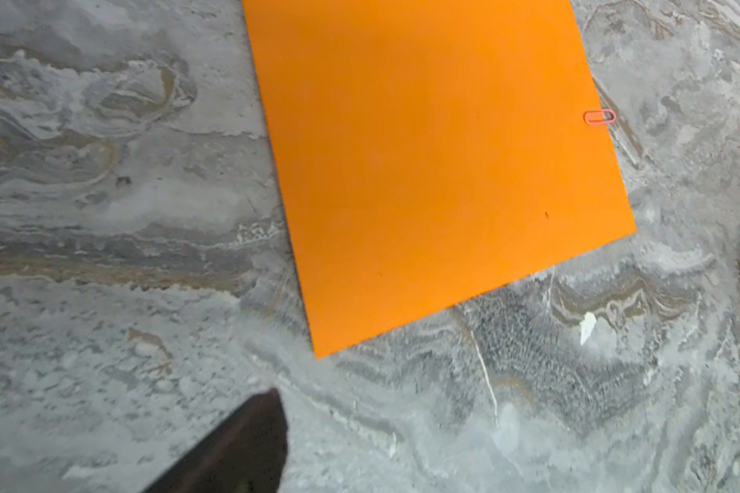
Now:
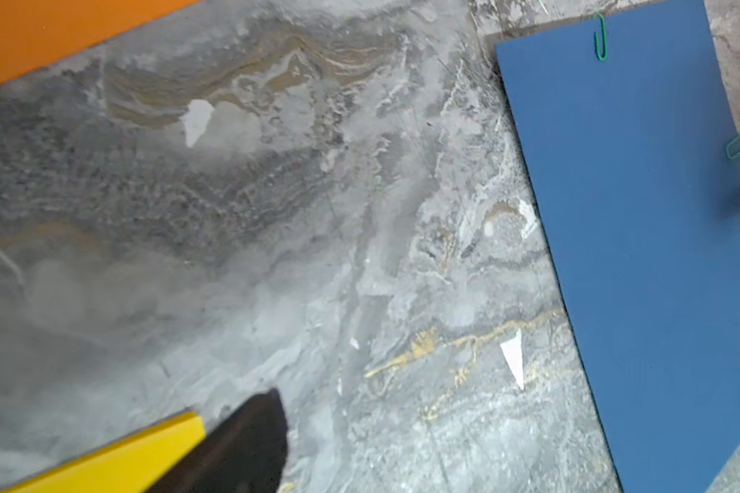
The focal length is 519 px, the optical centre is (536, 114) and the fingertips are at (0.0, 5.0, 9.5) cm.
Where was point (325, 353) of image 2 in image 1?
out of view
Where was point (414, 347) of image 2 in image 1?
out of view
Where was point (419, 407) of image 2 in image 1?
out of view
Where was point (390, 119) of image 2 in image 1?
[684, 355]
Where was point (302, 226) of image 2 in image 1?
[628, 423]
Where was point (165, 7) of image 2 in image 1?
[584, 247]
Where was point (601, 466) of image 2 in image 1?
out of view
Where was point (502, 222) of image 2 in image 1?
out of view
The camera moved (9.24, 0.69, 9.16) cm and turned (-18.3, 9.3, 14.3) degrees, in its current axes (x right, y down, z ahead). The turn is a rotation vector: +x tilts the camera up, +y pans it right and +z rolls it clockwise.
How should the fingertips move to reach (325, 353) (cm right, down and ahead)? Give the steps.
Same point in image 1: out of view, so can't triangulate
Depth by eye ≈ 15.7 cm
Right of the camera ≈ -6.4 cm
Down from the camera ≈ 6.7 cm
From the fingertips = (right, down, depth) − fingertips = (-6.4, 6.7, 15.7) − (0.0, 5.0, 9.5) = (-6.4, 1.7, 6.2) cm
Between the fingers? no
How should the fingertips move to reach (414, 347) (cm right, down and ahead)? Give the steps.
Same point in image 1: out of view, so can't triangulate
Depth by eye ≈ 17.2 cm
Right of the camera ≈ -4.0 cm
Down from the camera ≈ 7.2 cm
From the fingertips = (right, down, depth) − fingertips = (-4.0, 7.2, 17.2) − (0.0, 5.0, 9.5) = (-4.0, 2.2, 7.7) cm
Between the fingers? no
